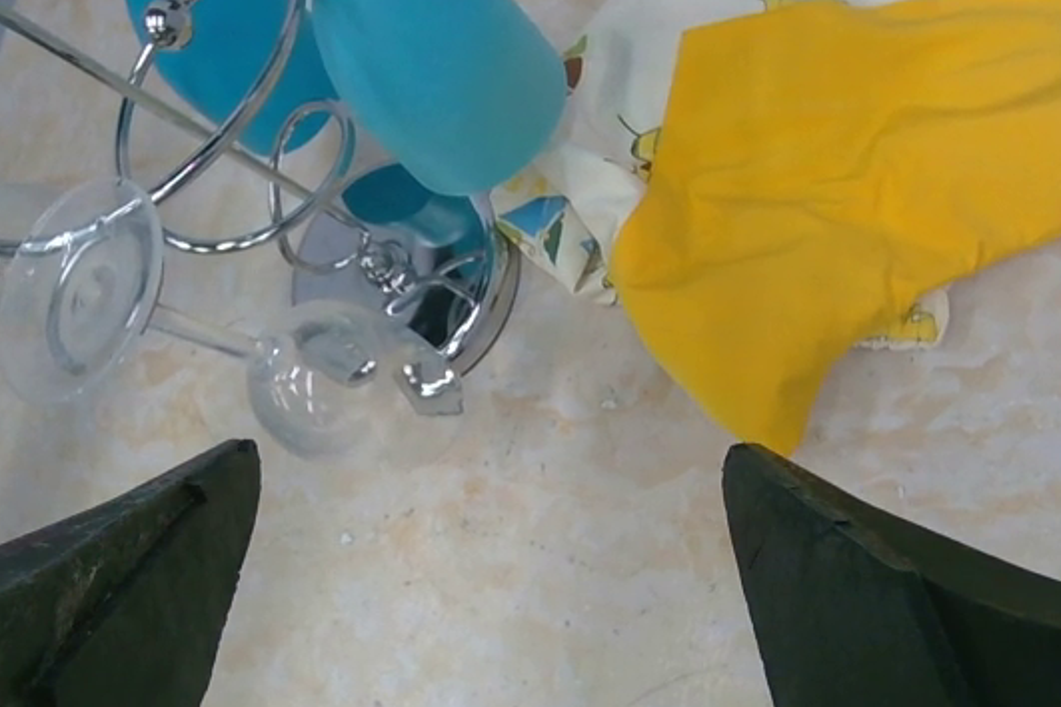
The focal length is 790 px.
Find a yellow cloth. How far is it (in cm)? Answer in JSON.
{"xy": [860, 156], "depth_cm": 34.4}
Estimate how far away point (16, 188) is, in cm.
65.3
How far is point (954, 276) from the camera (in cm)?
31.7
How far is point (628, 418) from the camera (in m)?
0.394
